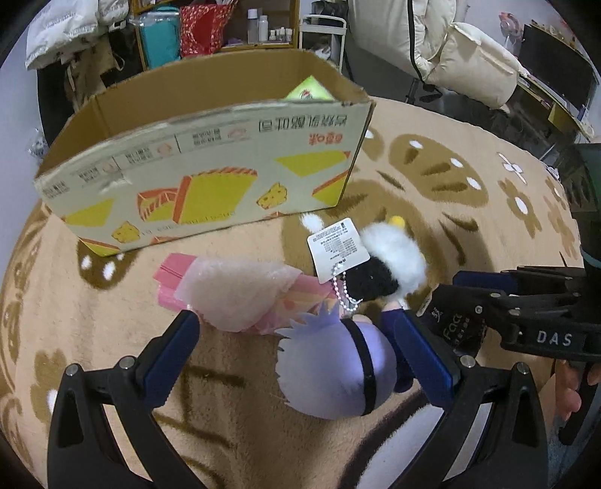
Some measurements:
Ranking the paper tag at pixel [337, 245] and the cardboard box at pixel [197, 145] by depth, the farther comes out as the paper tag.
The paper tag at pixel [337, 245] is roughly 40 mm across.
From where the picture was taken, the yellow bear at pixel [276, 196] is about 178 mm away.
